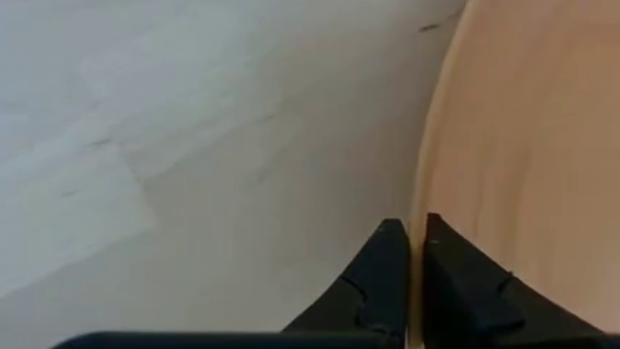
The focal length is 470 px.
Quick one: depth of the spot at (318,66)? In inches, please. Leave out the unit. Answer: 4.7
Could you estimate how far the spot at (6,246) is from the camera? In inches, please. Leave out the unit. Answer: 5.1
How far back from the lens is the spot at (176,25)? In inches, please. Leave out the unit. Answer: 4.6
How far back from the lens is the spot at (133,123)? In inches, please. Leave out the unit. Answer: 4.8
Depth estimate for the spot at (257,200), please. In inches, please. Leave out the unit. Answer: 5.0
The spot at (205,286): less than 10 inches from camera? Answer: Yes
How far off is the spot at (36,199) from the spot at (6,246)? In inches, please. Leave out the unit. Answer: 0.6
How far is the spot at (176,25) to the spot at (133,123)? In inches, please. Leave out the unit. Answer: 1.1
